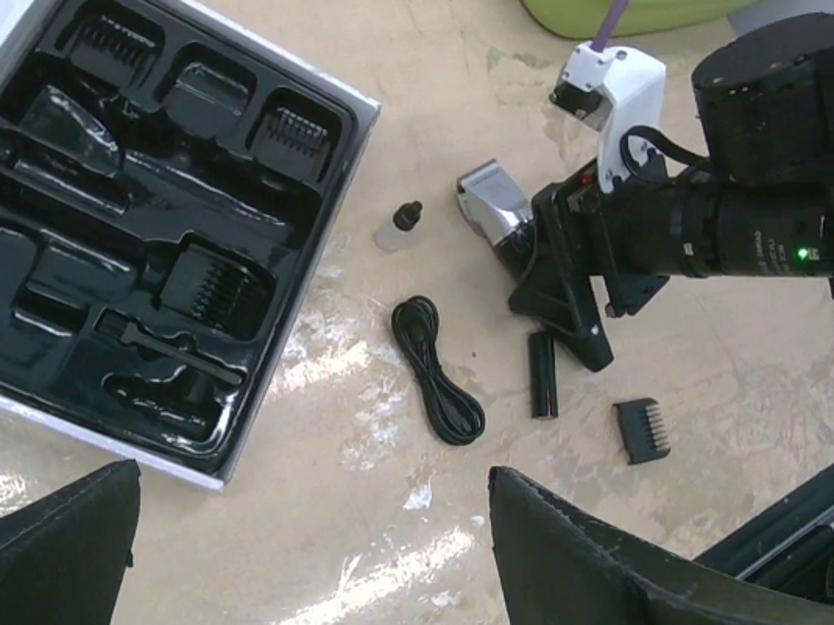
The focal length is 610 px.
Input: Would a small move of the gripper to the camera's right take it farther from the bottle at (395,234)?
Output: no
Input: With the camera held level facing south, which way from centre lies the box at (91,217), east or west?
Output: east
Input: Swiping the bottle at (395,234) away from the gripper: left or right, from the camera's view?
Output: right
